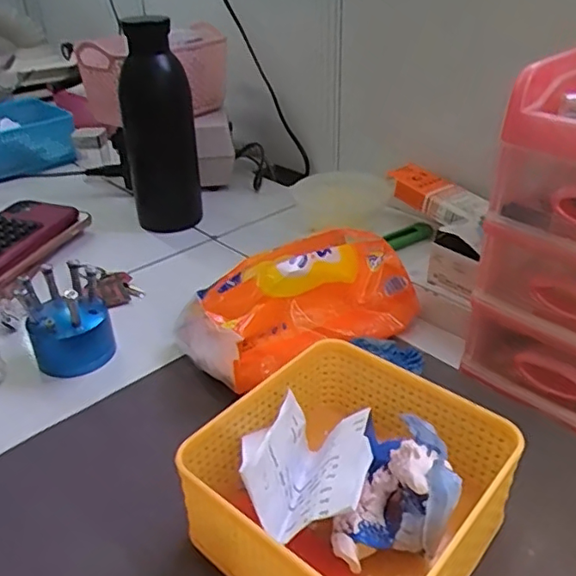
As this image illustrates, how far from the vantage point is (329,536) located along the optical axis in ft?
0.934

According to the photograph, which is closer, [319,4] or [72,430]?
[72,430]

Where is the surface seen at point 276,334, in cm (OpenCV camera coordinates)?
(-0.8, 3.3, 41.4)

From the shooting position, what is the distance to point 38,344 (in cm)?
43.0

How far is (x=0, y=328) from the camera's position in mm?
489

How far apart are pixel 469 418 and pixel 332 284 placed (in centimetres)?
15.3

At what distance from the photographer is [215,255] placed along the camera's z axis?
615 mm

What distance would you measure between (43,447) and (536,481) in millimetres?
307

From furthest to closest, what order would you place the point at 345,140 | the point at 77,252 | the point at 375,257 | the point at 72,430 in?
1. the point at 345,140
2. the point at 77,252
3. the point at 375,257
4. the point at 72,430

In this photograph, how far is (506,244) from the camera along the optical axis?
36.9 cm

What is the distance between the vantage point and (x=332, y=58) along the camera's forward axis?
0.652 m

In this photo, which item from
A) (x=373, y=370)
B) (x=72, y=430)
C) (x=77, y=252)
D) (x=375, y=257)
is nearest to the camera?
(x=373, y=370)

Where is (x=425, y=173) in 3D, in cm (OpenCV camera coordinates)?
(14.2, -11.8, 60.9)

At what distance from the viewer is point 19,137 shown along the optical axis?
2.528 ft

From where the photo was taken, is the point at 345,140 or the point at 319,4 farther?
the point at 345,140

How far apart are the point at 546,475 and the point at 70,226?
1.555ft

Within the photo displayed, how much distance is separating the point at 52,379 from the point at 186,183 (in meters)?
0.260

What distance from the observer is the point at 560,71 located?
0.343 m

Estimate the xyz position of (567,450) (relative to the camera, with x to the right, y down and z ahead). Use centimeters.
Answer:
(17.4, 10.1, 36.7)

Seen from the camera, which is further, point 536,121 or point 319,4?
point 319,4

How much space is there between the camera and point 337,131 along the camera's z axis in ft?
2.270

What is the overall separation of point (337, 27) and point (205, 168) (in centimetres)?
20.4

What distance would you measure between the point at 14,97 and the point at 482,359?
78.1 cm
